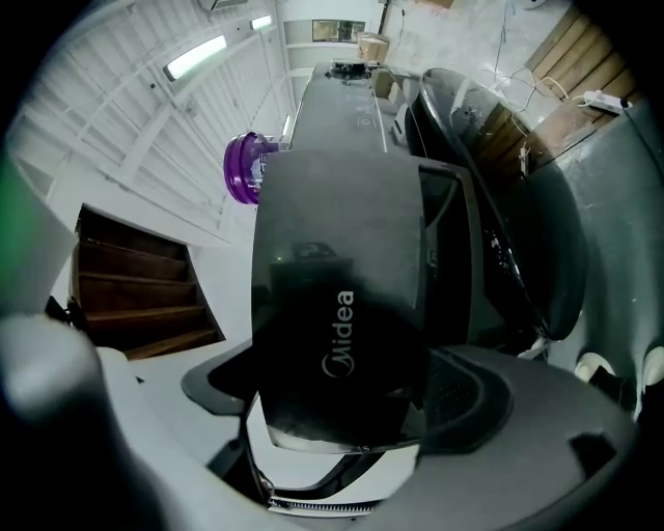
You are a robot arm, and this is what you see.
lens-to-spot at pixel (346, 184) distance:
3.5 inches
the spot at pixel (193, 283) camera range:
53.2 inches
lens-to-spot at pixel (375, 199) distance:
3.5 inches
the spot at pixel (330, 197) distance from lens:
3.5 inches
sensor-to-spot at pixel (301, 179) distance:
3.5 inches
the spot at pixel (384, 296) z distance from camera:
3.2 inches
